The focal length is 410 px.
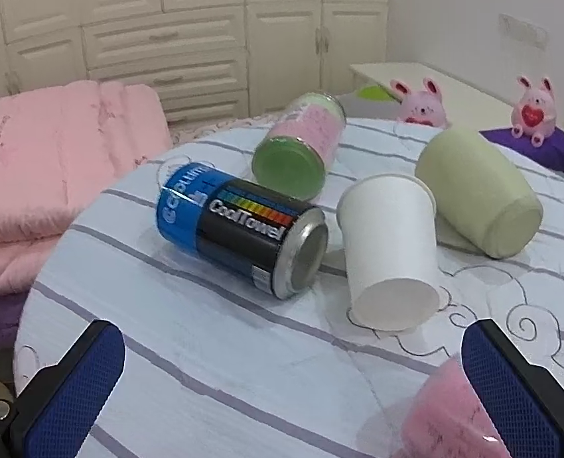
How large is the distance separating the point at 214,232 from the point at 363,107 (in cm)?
119.1

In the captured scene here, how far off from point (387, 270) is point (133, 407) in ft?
0.521

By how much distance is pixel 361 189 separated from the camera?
0.267 metres

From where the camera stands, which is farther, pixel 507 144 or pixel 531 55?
pixel 531 55

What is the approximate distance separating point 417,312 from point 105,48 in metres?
1.880

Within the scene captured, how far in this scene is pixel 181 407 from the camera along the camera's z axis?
200mm

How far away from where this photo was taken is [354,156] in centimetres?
43.6

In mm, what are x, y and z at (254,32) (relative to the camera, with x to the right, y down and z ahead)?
(-137, -947, 1811)

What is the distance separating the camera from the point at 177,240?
0.284 m

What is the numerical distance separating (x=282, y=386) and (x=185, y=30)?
1.855 m

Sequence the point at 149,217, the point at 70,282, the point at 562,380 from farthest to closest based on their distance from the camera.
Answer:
the point at 149,217
the point at 70,282
the point at 562,380

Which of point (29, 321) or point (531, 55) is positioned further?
point (531, 55)

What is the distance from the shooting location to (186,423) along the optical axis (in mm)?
192

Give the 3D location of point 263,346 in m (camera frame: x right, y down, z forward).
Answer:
(-0.011, 0.070, 0.236)

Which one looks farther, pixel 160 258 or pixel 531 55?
pixel 531 55

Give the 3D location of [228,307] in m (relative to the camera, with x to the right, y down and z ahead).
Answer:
(-0.035, 0.051, 0.261)

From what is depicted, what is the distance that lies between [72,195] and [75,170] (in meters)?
0.106

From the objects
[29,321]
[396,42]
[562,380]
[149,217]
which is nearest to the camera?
[562,380]

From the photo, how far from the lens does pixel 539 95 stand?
772 mm

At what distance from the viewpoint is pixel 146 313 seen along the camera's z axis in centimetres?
25.7

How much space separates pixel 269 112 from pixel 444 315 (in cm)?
194.2

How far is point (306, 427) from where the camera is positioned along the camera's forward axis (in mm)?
192

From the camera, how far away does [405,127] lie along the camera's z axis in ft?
1.627
